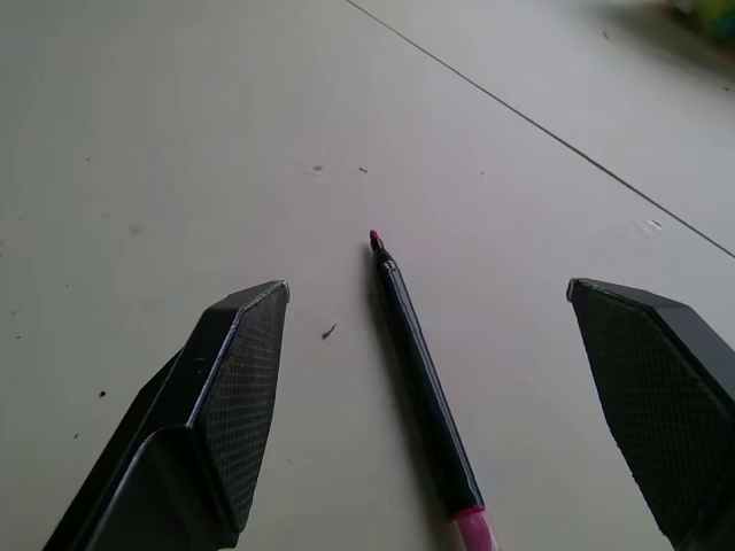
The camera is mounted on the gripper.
<question>Based on this photo, what's the distance between pixel (x=625, y=239) and pixel (x=603, y=386)?
(A) 3 inches
(B) 6 inches
(C) 2 inches</question>
<answer>B</answer>
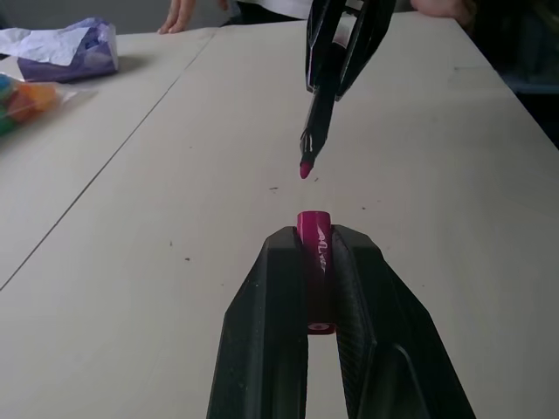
<question>Based on this photo, what's the distance between pixel (x=123, y=57) and pixel (x=72, y=344)?
(A) 19 inches
(B) 40 inches
(C) 9 inches</question>
<answer>A</answer>
